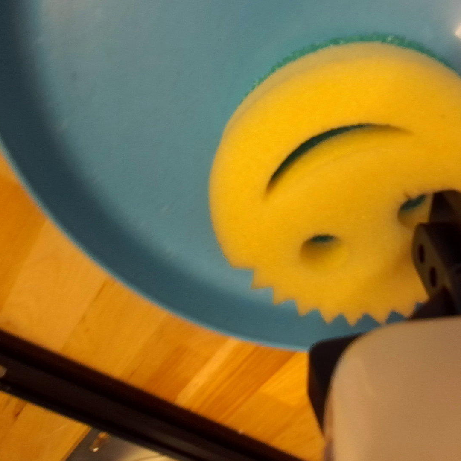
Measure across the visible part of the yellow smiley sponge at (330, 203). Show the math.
Physical size ~ 9.5 cm
Endpoints: (274, 294), (424, 54)
Size in the image = sqrt((424 - 274)**2 + (294 - 54)**2) = 283 px
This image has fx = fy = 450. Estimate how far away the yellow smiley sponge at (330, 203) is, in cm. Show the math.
Distance = focal length * physical size / size in the image = 450 * 9.5 / 283 = 15.1 cm
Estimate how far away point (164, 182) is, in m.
0.189
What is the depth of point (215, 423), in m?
0.280
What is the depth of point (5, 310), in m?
0.235
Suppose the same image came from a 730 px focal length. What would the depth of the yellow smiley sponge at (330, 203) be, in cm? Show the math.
Distance = focal length * physical size / size in the image = 730 * 9.5 / 283 = 24.5 cm
